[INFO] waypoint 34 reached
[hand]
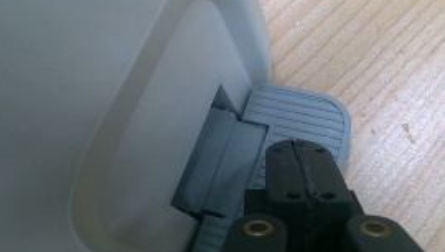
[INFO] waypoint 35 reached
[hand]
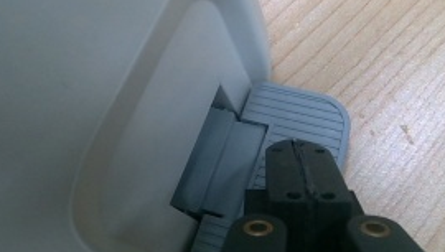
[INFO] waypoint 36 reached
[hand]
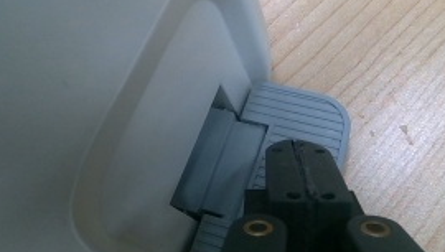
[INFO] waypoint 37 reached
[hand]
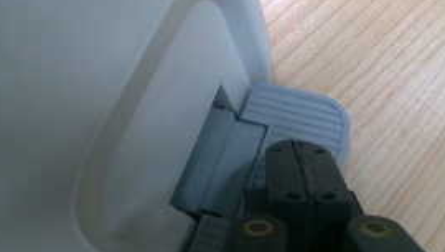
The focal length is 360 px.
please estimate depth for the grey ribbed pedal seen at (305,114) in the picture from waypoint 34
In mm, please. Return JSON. {"value_mm": 111}
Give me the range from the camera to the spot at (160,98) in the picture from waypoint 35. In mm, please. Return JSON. {"value_mm": 81}
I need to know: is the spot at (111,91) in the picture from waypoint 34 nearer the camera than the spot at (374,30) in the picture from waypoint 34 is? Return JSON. {"value": true}
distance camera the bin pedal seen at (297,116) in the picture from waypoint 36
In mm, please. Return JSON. {"value_mm": 111}
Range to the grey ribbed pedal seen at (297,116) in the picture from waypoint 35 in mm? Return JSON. {"value_mm": 111}
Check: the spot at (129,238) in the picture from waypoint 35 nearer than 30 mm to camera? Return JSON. {"value": false}
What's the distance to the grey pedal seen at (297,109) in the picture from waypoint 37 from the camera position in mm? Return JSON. {"value_mm": 108}
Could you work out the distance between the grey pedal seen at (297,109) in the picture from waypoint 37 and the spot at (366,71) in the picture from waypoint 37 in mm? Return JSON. {"value_mm": 47}
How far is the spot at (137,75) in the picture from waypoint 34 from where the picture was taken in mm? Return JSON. {"value_mm": 70}
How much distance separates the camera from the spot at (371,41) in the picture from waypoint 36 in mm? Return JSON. {"value_mm": 141}
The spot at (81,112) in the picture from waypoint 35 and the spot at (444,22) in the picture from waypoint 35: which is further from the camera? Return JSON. {"value": "spot at (444,22) in the picture from waypoint 35"}
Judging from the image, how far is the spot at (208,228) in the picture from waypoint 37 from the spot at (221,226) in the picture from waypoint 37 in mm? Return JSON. {"value_mm": 4}
